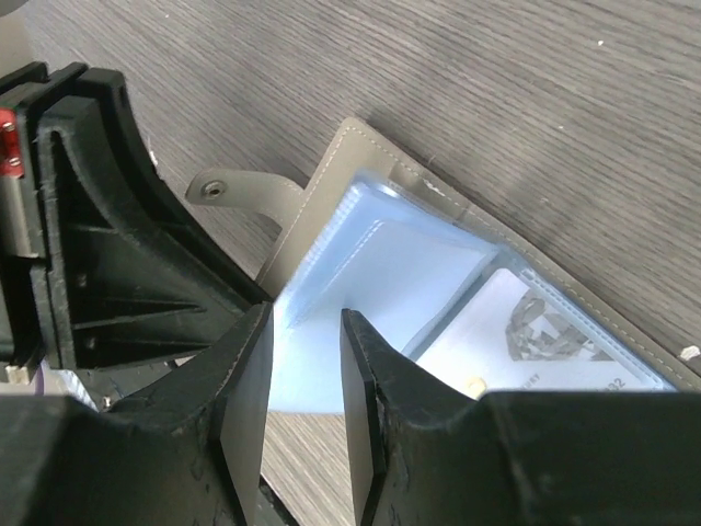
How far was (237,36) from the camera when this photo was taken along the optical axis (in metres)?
0.233

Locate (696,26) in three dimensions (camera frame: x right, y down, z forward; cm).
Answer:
(9.4, -6.5, 13.7)

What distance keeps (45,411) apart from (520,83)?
0.168 m

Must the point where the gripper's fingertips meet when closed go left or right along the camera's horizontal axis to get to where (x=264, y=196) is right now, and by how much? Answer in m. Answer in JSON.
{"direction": "left", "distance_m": 0.022}

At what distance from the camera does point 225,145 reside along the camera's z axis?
9.72 inches

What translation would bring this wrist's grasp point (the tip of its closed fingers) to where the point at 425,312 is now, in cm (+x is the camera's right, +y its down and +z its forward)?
(4.3, 0.1, 2.8)

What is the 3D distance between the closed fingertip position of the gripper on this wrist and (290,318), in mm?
17

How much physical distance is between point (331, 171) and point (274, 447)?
0.505 ft

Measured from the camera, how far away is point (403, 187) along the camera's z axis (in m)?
0.182

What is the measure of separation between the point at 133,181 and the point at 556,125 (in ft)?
0.487

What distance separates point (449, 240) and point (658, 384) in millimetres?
73

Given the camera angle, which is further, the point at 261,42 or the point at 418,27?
the point at 261,42

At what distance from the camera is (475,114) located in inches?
6.78

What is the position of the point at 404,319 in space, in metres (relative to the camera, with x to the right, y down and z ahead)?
(0.020, 0.021, 0.177)

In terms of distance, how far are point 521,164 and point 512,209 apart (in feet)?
0.051

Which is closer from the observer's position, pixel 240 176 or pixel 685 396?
pixel 685 396

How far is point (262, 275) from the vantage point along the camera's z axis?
0.734 feet

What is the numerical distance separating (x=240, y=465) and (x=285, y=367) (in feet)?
0.279

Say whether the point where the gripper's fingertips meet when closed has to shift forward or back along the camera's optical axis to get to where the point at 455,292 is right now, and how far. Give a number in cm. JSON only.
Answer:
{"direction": "forward", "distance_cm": 2.4}

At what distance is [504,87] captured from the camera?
0.166 meters

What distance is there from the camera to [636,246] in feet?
0.493

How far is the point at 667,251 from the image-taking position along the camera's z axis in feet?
0.480

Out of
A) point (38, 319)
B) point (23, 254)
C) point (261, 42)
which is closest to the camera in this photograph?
point (23, 254)

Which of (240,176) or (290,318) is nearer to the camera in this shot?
(290,318)

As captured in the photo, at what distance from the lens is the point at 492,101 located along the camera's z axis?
6.64 inches

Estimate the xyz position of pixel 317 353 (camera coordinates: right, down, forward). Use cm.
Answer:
(-1.3, 3.4, 17.6)

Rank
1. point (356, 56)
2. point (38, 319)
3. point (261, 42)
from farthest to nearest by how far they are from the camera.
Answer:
point (261, 42) > point (356, 56) > point (38, 319)
